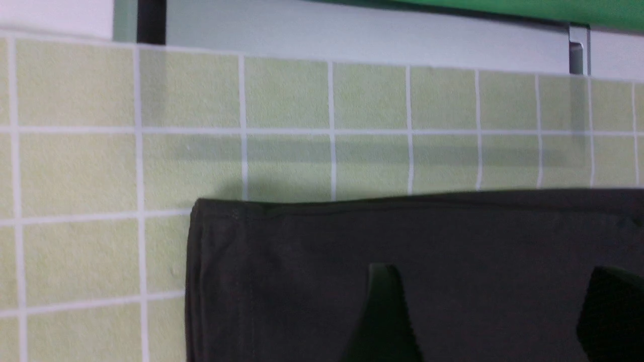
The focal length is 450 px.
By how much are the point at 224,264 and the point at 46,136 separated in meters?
0.093

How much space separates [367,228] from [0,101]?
17.5 centimetres

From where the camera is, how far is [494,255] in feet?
0.900

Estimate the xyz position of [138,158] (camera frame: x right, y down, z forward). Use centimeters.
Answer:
(-8.3, -1.3, 20.3)

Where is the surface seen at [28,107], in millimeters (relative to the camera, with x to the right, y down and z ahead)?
(-122, -33, 188)

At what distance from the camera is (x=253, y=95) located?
0.728 ft

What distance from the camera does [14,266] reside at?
7.35 inches

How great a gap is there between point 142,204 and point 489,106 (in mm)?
200

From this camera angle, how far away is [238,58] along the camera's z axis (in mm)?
219

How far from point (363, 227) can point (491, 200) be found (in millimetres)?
86

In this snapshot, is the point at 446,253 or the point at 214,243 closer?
the point at 214,243

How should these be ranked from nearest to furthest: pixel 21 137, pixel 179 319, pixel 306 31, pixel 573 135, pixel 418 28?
pixel 21 137 < pixel 179 319 < pixel 306 31 < pixel 418 28 < pixel 573 135

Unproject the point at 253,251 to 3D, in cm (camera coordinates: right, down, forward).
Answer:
(-3.4, 3.2, 22.0)

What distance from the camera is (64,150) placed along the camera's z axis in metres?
0.193

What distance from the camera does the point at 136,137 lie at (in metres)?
0.203

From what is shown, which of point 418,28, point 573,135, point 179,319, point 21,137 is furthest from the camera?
point 573,135

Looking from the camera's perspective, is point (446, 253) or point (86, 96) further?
point (446, 253)

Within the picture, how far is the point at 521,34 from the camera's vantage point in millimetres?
283

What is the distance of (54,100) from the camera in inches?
7.55

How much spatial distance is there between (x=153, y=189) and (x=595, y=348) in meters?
0.176

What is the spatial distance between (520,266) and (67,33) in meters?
0.273

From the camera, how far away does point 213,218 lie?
21.3 cm
